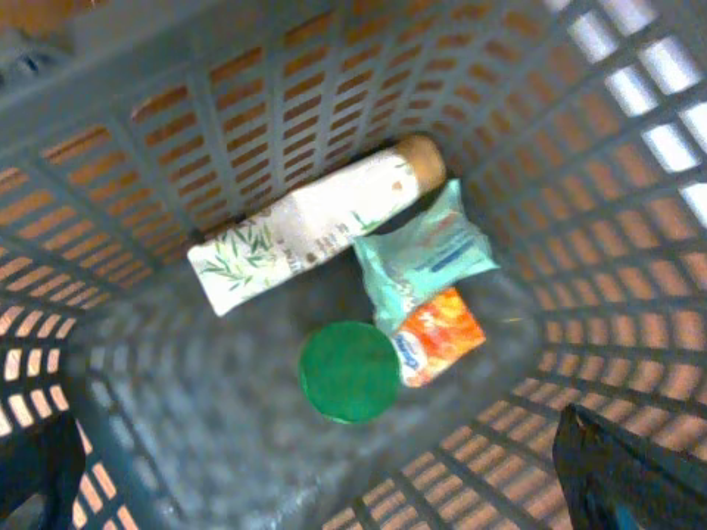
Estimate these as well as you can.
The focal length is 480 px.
With respect to the fingers, the pale green packet at (417,258) is located on the right.
To grasp the green round lid, the jaws have to slide right.
Distance from the fingertips to the orange packet at (441,333): 298 millimetres.
Along the camera's viewing axis, the green round lid is 311 millimetres out.
